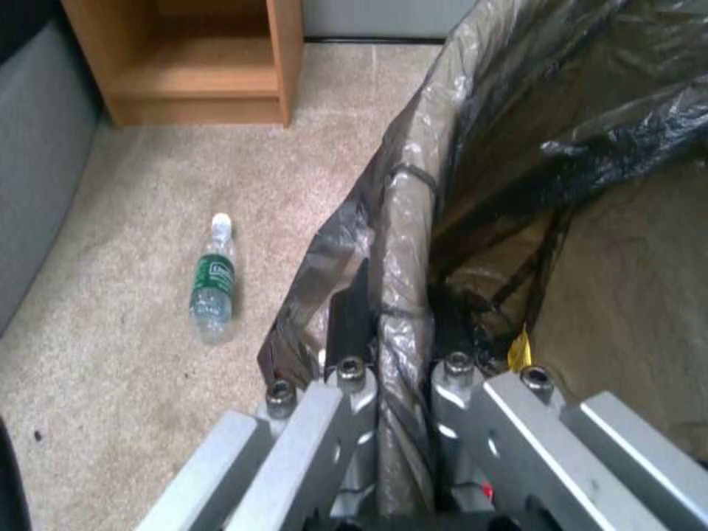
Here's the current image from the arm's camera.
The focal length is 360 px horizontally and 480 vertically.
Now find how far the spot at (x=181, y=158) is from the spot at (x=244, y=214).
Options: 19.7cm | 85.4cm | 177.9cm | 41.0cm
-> 19.7cm
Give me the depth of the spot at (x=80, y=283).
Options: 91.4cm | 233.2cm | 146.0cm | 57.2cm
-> 57.2cm
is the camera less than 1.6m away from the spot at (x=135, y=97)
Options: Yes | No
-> Yes
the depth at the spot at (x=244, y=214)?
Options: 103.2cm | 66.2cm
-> 66.2cm
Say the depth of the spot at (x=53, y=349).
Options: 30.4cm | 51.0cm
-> 51.0cm
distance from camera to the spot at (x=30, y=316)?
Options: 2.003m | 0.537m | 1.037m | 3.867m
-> 0.537m
